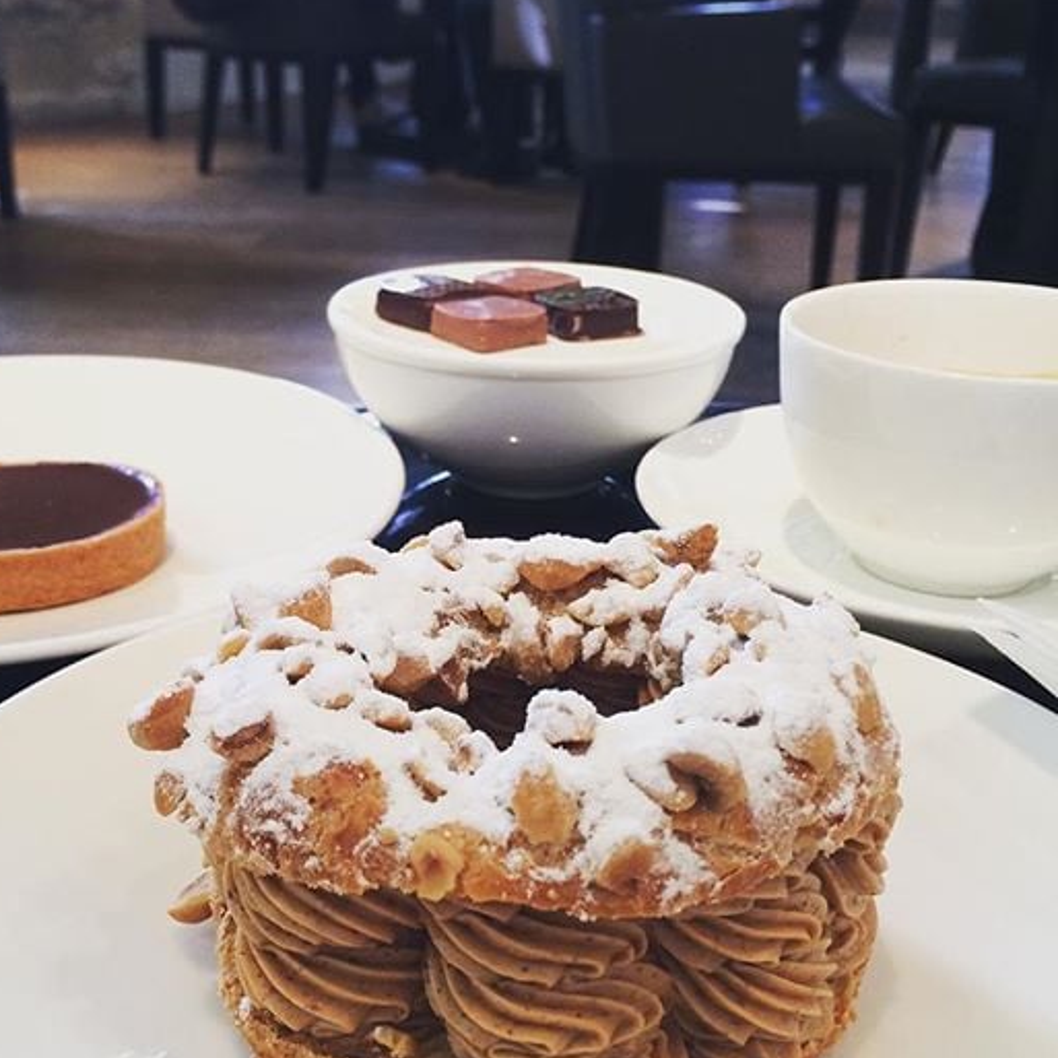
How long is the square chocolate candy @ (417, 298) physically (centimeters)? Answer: 2.5
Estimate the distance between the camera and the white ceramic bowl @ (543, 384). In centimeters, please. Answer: 52.5
